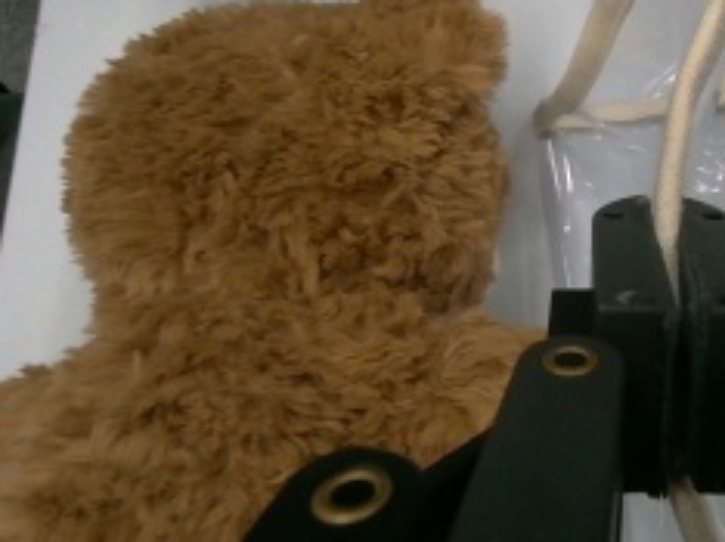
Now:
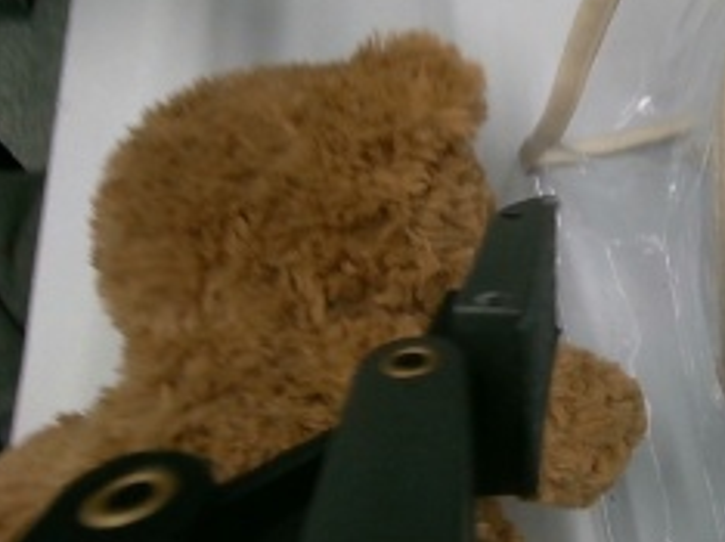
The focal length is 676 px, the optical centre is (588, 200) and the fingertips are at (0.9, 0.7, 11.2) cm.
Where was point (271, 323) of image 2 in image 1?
[257, 291]
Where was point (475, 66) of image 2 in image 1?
[497, 18]
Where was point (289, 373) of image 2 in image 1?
[276, 348]
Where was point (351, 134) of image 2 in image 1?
[357, 86]
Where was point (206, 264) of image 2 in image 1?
[187, 221]
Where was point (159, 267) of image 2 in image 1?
[135, 220]
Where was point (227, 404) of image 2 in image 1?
[205, 379]
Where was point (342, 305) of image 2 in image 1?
[337, 275]
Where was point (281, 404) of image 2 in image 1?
[264, 383]
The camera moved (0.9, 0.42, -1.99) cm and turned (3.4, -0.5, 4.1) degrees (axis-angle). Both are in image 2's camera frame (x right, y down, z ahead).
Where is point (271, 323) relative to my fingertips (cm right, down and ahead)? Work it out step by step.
Same point in image 1: (257, 291)
Lens distortion: small
Corrected for the turn = (257, 291) rotated by (-3.4, 0.5, -4.1) degrees = (270, 355)
Disparity in y = 355 - 323 = 32 px
Pixels from centre = 355 - 200 = 155 px
Depth = (focal length · move down - pixels from centre · move ahead) / disparity = (676 · 0.42 - 155 · (-1.99)) / 32 = (283.92 - (-308.45)) / 32 = 592.37 / 32 = 18.5 cm
Right of the camera = (x - centre x) · depth / focal length = (271 - 588) · 18.5 / 676 = -8.7 cm
Down from the camera = (y - centre y) · depth / focal length = (323 - 200) · 18.5 / 676 = 3.4 cm
From the fingertips = (right, down, depth) - fingertips = (-8.7, 3.4, 18.5) - (0.9, 0.7, 11.2) = (-9.6, 2.7, 7.3) cm
Is that point where the fingertips would close? no
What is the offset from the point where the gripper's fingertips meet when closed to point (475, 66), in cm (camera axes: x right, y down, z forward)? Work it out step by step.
Same point in image 1: (497, 18)
Lens distortion: small
Corrected for the turn = (497, 18) rotated by (-3.4, 0.5, -4.1) degrees = (493, 67)
Disparity in x = 493 - 475 = 18 px
Pixels from centre = 493 - 588 = -95 px
Depth = (focal length · move right - pixels from centre · move ahead) / disparity = (676 · 0.9 - (-95) · (-1.99)) / 18 = (608.4 - 189.05) / 18 = 419.35 / 18 = 23.3 cm
Right of the camera = (x - centre x) · depth / focal length = (475 - 588) · 23.3 / 676 = -3.9 cm
Down from the camera = (y - centre y) · depth / focal length = (66 - 200) · 23.3 / 676 = -4.6 cm
From the fingertips = (right, down, depth) - fingertips = (-3.9, -4.6, 23.3) - (0.9, 0.7, 11.2) = (-4.8, -5.3, 12.1) cm
Is that point where the fingertips would close? no
